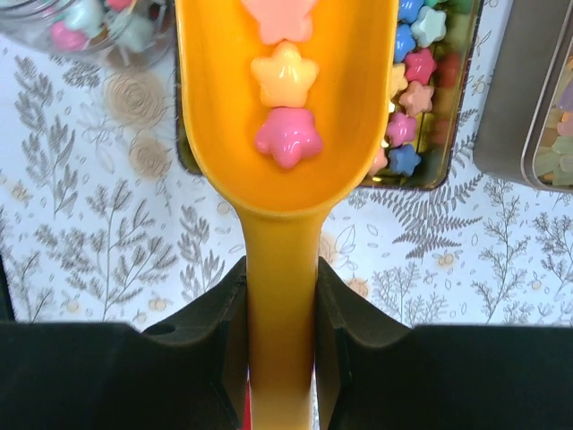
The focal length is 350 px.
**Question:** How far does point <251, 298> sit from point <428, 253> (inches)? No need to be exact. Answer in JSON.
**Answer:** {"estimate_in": 9}

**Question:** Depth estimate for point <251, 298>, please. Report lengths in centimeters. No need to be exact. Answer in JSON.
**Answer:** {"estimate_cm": 11}

